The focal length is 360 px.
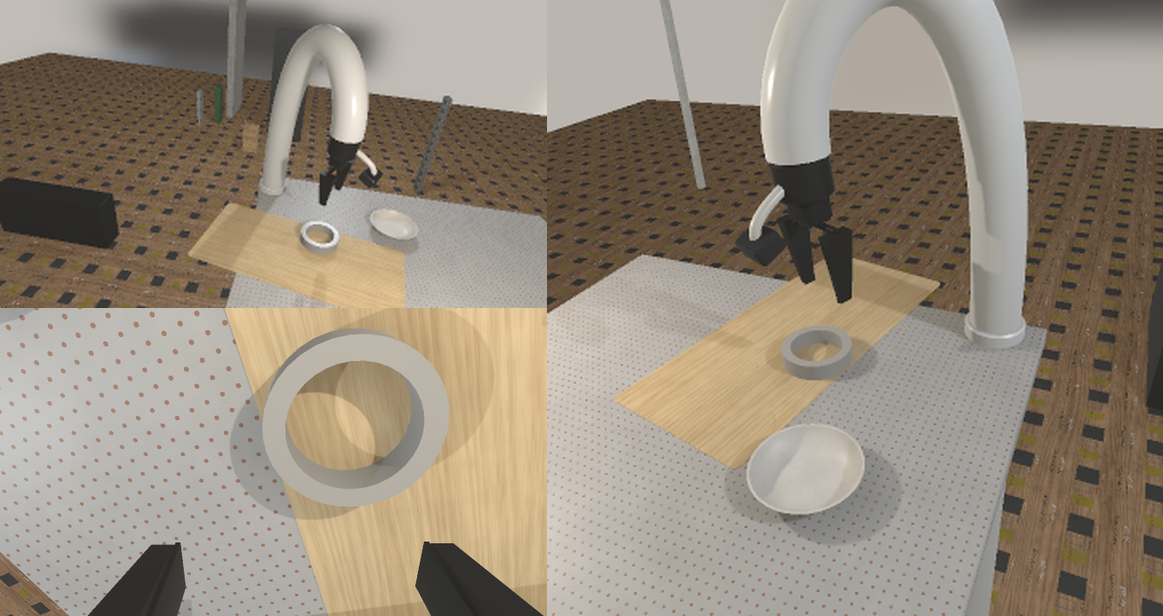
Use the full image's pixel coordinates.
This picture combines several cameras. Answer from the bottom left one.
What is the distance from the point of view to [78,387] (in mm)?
222

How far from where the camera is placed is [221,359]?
0.209 meters

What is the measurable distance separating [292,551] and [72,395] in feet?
0.606

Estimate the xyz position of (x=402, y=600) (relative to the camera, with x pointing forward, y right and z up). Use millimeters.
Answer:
(287, 104, -112)

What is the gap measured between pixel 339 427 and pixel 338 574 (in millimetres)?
122

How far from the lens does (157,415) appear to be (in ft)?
0.745

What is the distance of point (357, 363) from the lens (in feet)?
0.671

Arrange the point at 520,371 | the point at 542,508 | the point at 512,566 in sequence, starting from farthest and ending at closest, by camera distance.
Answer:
the point at 512,566 → the point at 542,508 → the point at 520,371

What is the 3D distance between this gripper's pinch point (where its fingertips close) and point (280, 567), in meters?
0.175

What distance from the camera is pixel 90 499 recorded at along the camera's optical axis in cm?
26.0

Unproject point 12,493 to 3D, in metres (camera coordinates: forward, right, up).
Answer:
(0.262, -0.192, -0.024)

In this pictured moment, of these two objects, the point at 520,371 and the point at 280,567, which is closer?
the point at 520,371

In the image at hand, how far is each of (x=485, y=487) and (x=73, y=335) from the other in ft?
0.899

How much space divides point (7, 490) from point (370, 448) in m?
0.261

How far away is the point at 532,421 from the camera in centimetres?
21.4

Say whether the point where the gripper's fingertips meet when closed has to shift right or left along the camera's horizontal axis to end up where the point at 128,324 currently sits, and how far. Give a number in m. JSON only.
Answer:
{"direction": "left", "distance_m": 0.091}

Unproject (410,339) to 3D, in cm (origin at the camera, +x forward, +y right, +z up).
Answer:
(19.7, 7.5, 6.8)

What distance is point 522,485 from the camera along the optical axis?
23.4 cm

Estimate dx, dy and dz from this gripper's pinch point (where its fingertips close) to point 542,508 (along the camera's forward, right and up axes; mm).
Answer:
(129, 173, 1)

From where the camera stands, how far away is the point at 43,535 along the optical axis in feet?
0.913

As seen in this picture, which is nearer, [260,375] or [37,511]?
[260,375]

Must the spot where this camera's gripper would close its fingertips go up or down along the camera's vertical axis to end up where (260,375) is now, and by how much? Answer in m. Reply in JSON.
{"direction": "up", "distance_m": 0.084}

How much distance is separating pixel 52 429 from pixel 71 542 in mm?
96

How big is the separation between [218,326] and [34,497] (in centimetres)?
18.8

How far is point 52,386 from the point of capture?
0.729ft

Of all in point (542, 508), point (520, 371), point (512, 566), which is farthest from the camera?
point (512, 566)
